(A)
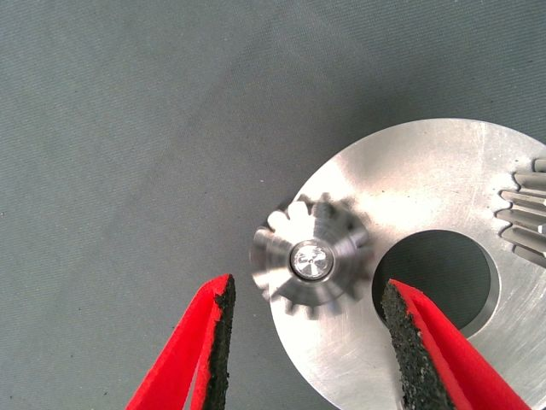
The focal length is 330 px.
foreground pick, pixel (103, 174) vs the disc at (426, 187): disc at (426, 187)
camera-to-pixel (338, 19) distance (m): 0.131
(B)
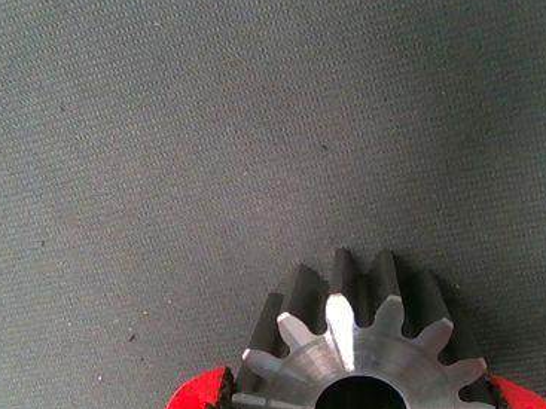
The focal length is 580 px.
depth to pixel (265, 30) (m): 0.102
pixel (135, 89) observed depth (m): 0.107
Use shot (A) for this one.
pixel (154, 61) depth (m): 0.141
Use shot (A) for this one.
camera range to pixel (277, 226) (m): 0.138
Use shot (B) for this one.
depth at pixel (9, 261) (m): 0.118
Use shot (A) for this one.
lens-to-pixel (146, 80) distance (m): 0.142
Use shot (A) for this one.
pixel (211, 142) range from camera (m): 0.143
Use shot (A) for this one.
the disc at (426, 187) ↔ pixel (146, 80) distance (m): 0.126
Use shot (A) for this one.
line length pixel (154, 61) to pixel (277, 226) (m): 0.088
